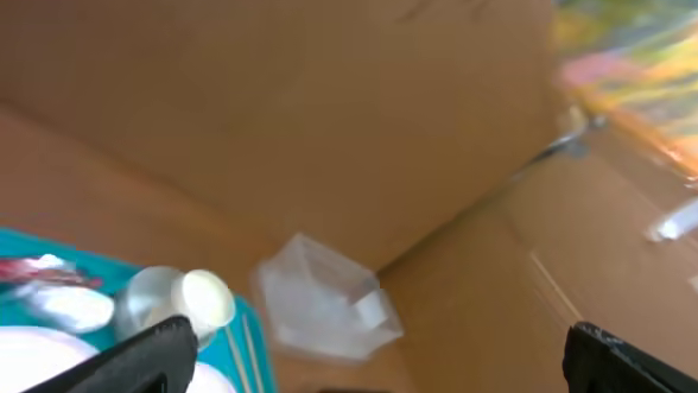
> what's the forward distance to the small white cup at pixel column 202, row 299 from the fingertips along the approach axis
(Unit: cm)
28.4 cm along the approach axis.
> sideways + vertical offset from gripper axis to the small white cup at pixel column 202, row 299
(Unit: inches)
It's 8.3 in to the left and 9.2 in down.
